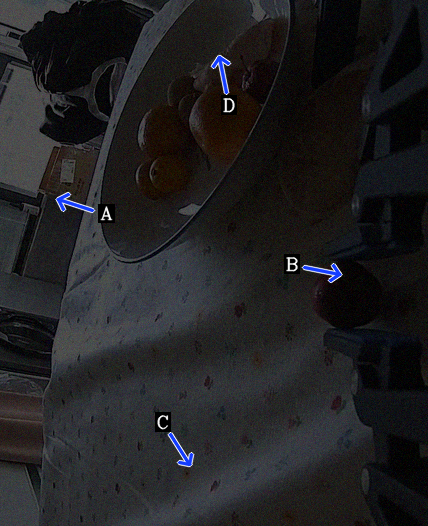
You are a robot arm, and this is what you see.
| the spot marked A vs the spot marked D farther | the spot marked A |
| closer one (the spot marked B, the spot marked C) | the spot marked B |
